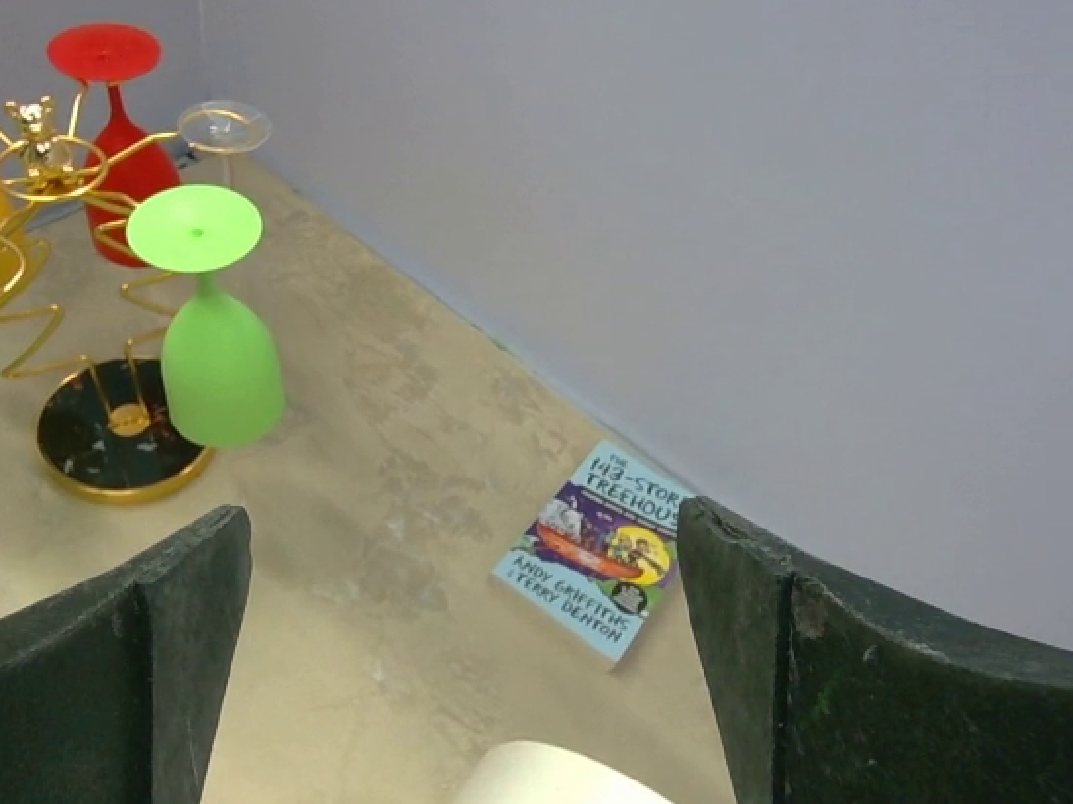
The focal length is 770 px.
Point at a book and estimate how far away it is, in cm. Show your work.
Pixel: (595, 559)
Endpoints: (549, 502), (665, 587)
Span in the image = √((665 - 549)² + (587 - 502)²) = 144 px
Actual span ≈ 12.9 cm
Distance = focal length × actual span / span in the image = 770 × 12.9 / 144 = 69.0 cm
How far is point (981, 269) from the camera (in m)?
0.522
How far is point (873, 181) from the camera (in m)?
0.539
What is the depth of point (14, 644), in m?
0.083
